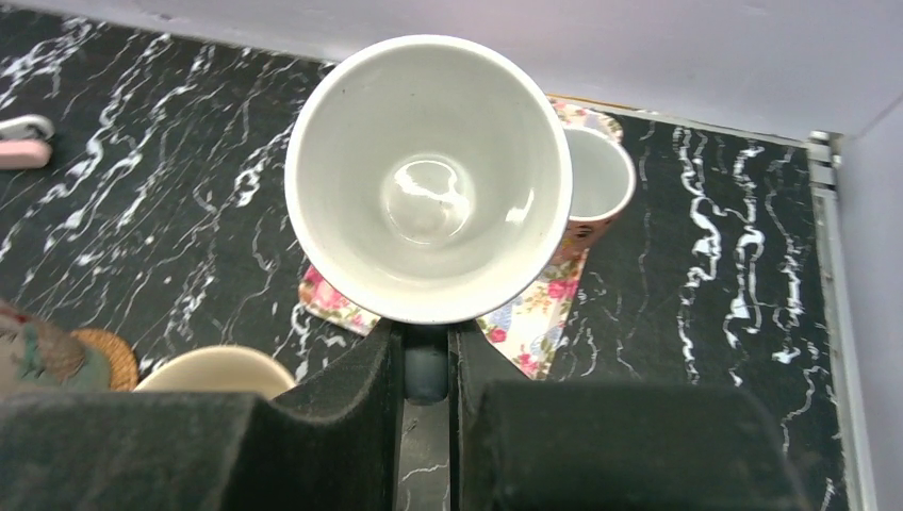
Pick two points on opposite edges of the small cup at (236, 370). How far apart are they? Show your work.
Real size ~ 6.4 cm
Endpoints: (162, 366), (292, 374)
Size in the image = sqrt((292 - 162)**2 + (374 - 366)**2) = 130 px
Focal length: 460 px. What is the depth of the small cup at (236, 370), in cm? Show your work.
Distance = focal length * real size / size in the image = 460 * 6.4 / 130 = 22.6 cm
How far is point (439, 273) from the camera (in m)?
0.14
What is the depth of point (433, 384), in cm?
12.3
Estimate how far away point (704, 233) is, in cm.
42.2
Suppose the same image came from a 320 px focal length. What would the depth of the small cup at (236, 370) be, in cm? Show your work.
Distance = focal length * real size / size in the image = 320 * 6.4 / 130 = 15.8 cm
